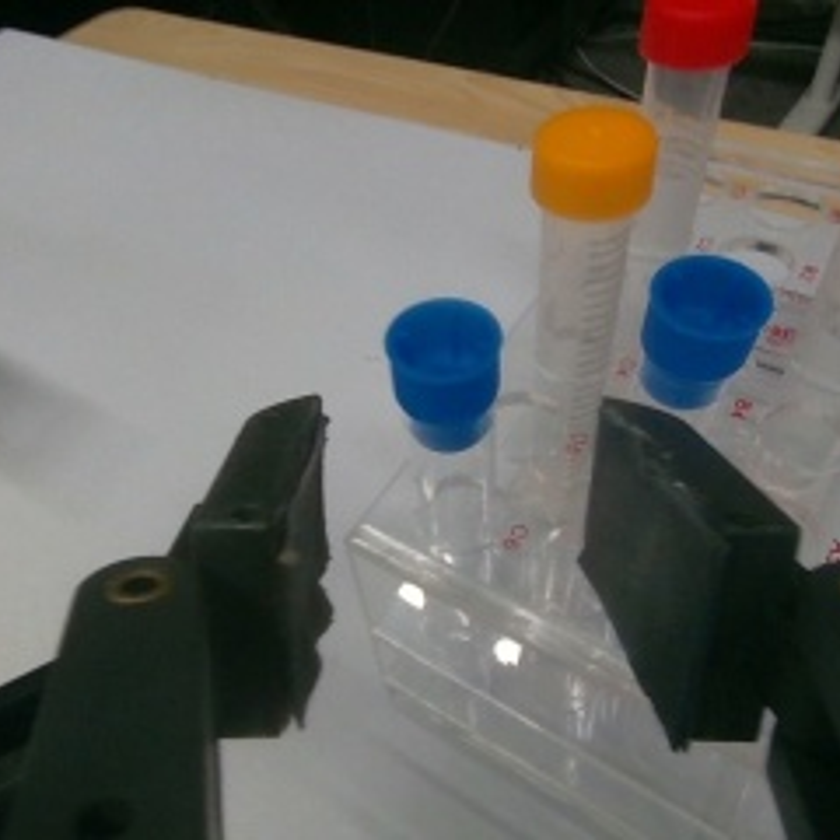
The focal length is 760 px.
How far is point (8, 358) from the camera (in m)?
0.29
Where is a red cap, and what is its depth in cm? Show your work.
Position in the image: (701, 40)
Endpoints: (642, 35), (750, 35)
Size in the image = 750 - 642 = 108 px
True size ≈ 2.0 cm
Distance = focal length · true size / size in the image = 760 · 2.0 / 108 = 14.1 cm
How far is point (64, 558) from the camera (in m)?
0.23
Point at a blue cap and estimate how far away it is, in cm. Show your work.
Position in the image: (442, 337)
Endpoints: (444, 299), (444, 449)
Size in the image = 449 - 299 = 150 px
True size ≈ 2.2 cm
Distance = focal length · true size / size in the image = 760 · 2.2 / 150 = 11.1 cm
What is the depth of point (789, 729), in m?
0.07
